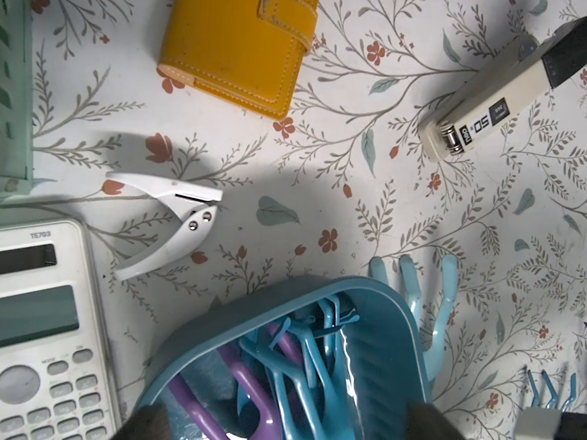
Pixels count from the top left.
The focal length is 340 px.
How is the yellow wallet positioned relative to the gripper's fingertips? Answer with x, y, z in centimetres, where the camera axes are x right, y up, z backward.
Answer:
(-2.1, 16.1, -9.2)
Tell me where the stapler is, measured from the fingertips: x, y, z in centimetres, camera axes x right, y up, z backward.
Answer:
(16.3, 14.3, -14.6)
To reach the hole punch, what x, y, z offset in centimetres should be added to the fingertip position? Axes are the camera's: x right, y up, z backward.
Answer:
(-4.7, 5.3, -9.2)
